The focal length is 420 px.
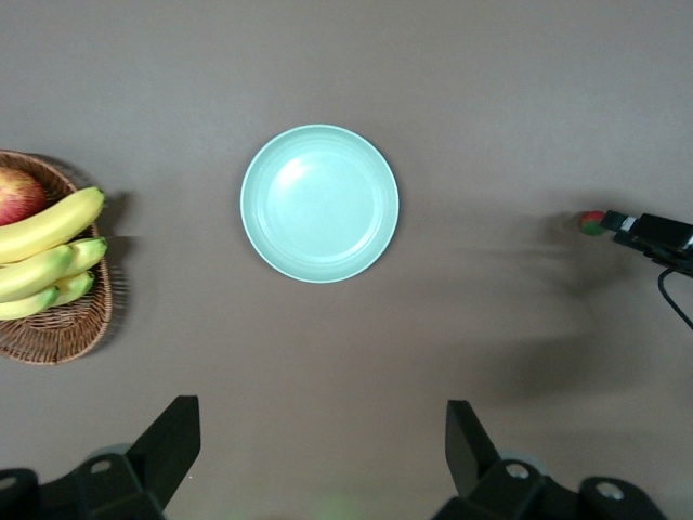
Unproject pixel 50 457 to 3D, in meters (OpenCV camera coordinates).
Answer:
(-0.451, 0.291, 0.627)

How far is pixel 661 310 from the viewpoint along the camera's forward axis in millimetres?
595

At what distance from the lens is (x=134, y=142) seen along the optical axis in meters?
0.529

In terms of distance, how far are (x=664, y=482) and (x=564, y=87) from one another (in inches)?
24.70

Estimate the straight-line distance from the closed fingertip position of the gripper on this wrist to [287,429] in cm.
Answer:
50.4

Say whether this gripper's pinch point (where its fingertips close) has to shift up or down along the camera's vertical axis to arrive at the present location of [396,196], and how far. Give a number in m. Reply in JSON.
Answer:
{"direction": "up", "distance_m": 0.147}

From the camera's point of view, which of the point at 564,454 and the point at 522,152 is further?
the point at 564,454

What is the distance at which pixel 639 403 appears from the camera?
628 millimetres

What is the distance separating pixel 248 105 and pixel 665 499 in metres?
0.866

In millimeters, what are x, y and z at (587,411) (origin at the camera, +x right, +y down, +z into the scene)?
(359, 221, 630)

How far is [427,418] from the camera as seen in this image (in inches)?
24.66

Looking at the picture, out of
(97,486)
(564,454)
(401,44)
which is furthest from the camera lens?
(564,454)

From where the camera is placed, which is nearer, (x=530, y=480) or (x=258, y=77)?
(x=530, y=480)

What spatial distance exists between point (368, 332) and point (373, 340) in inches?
0.58

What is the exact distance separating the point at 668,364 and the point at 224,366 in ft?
2.136

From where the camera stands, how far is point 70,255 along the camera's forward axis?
0.486 m

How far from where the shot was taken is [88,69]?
50.8cm

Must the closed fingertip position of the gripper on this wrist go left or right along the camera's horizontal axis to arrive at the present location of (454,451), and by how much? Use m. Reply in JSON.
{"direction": "right", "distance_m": 0.045}

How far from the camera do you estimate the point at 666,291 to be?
57.1cm

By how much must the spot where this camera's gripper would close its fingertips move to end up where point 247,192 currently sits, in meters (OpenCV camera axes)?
(-0.118, -0.153, 0.361)

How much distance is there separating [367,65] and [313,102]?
3.16 inches

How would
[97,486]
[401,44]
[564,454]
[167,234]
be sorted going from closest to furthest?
[97,486], [401,44], [167,234], [564,454]

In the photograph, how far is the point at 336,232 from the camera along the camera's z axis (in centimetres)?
55.5

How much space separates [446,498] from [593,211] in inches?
19.11

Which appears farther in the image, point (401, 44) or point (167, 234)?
point (167, 234)

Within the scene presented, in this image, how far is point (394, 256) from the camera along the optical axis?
0.570 meters

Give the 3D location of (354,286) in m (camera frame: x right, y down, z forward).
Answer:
(0.006, 0.030, 0.578)
